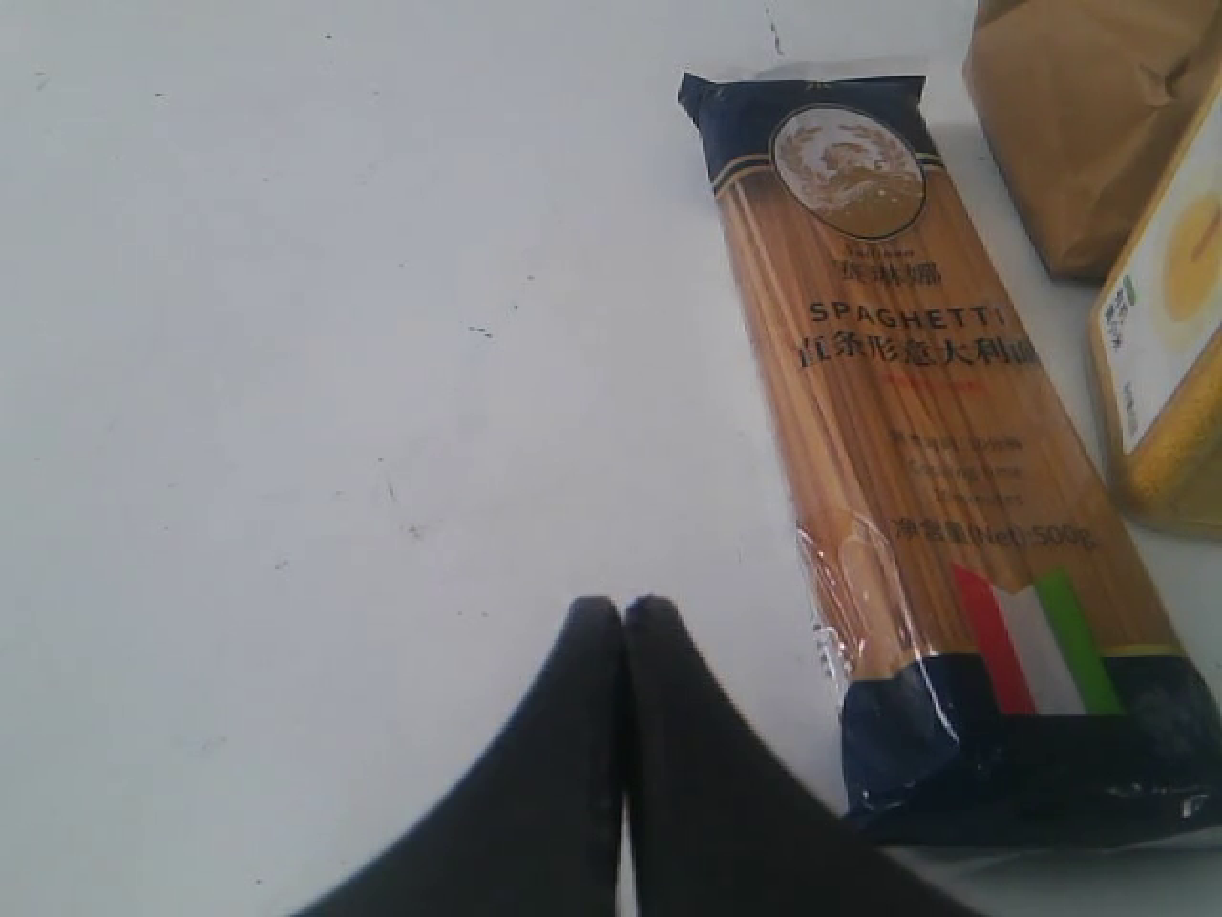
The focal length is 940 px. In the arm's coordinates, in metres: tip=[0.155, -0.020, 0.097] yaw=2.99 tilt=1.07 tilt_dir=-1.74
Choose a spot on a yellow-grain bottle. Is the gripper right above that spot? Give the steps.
Yellow-grain bottle: at (1175, 363)
Spot straight below the gripper: (595, 903)
Gap right in the image ≈ 0.136 m
Gap up in the image ≈ 0.106 m
Image right, in the arm's axes = (cos(yaw), sin(yaw)) = (cos(2.99), sin(2.99)) = (-0.989, 0.151)
Image up, in the arm's axes = (-sin(yaw), cos(yaw)) = (-0.151, -0.989)
Move = gap right · image right + gap up · image up = 0.136 · (-0.989, 0.151) + 0.106 · (-0.151, -0.989) = (-0.151, -0.084) m
New position = tip + move = (0.155, -0.020) + (-0.151, -0.084) = (0.004, -0.104) m
Distance to move = √((-0.151)² + (-0.084)²) = 0.173 m
Lined up (within 0.02 m)? 0.173 ≥ 0.02, so no
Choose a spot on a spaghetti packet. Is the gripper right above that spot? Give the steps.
Spaghetti packet: at (919, 478)
Spot straight below the gripper: (595, 903)
Gap right in the image ≈ 0.067 m
Gap up in the image ≈ 0.070 m
Image right, in the arm's axes = (cos(yaw), sin(yaw)) = (cos(2.99), sin(2.99)) = (-0.989, 0.151)
Image up, in the arm's axes = (-sin(yaw), cos(yaw)) = (-0.151, -0.989)
Move = gap right · image right + gap up · image up = 0.067 · (-0.989, 0.151) + 0.070 · (-0.151, -0.989) = (-0.077, -0.059) m
New position = tip + move = (0.155, -0.020) + (-0.077, -0.059) = (0.078, -0.079) m
Distance to move = √((-0.077)² + (-0.059)²) = 0.097 m
Lined up (within 0.02 m)? 0.097 ≥ 0.02, so no
